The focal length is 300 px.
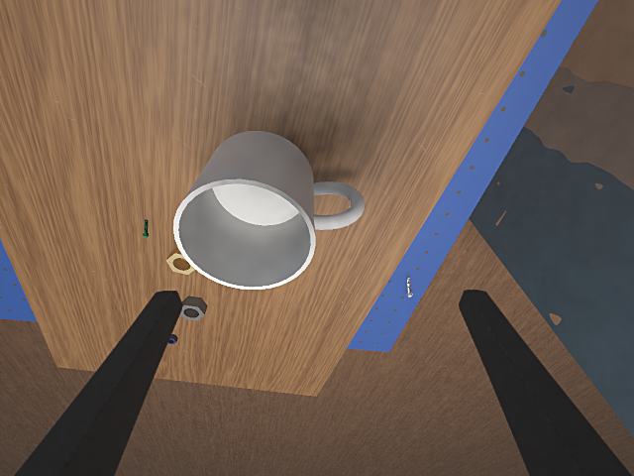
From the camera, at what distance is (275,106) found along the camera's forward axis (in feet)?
0.720

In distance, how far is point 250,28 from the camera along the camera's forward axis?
0.190 m

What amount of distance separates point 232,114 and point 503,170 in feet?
2.324

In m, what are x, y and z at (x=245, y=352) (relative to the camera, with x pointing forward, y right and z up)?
(0.416, -0.100, -0.159)

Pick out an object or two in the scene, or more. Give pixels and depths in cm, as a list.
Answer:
- nut (178,263): 30.3 cm
- mug (257,218): 27.5 cm
- bolt (146,229): 28.0 cm

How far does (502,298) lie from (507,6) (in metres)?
1.594

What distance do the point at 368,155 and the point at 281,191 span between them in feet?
0.342

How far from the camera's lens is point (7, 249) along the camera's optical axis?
11.63 inches

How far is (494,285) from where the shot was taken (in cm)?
142.4

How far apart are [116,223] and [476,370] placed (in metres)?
2.207

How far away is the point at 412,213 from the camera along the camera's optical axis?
0.280m

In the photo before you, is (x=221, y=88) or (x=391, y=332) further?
(x=391, y=332)

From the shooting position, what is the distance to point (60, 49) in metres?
0.195

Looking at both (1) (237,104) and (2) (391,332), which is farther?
(2) (391,332)

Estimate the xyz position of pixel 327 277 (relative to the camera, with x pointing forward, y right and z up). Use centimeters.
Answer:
(32.9, 1.1, -4.3)

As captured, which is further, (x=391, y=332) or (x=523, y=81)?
(x=391, y=332)

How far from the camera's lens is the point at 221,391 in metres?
2.005

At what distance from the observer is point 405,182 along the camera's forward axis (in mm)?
260
